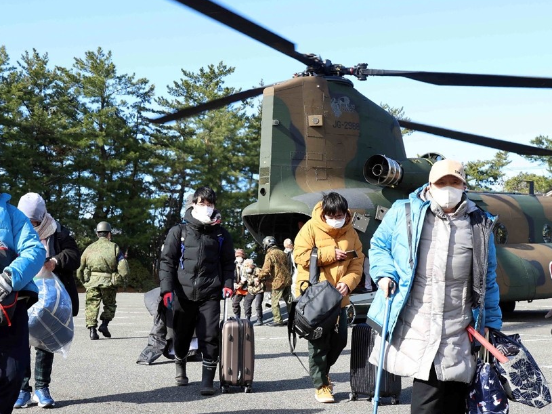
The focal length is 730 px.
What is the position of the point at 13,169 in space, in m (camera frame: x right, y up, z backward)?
(-13.88, 2.00, -38.28)

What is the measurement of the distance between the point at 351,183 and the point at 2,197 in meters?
8.70

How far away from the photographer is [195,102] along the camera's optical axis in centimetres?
4810

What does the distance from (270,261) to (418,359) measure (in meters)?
9.03

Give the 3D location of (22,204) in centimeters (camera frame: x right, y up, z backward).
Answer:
(-225, 2, -642)

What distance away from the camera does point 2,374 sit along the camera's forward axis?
482 cm

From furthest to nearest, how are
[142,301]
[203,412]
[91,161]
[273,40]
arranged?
[91,161] → [142,301] → [273,40] → [203,412]

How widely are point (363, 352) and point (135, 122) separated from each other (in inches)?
1573

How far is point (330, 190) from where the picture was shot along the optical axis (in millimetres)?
12807

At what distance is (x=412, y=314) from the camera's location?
4490 mm

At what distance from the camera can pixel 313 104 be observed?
41.8 feet

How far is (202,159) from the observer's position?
1745 inches

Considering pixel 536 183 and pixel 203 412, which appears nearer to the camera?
pixel 203 412

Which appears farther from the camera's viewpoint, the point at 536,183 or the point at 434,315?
the point at 536,183

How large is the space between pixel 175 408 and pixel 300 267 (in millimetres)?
1706

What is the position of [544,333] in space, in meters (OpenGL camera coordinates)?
(4.64, -2.19, -12.65)

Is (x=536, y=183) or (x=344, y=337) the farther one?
(x=536, y=183)

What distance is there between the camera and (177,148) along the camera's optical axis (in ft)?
145

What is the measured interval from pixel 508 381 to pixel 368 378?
239cm

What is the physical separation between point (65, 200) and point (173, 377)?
3429 centimetres

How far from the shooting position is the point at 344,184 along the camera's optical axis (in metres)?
13.1

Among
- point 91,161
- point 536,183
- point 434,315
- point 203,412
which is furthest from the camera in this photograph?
point 536,183

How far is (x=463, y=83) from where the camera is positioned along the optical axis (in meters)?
10.1
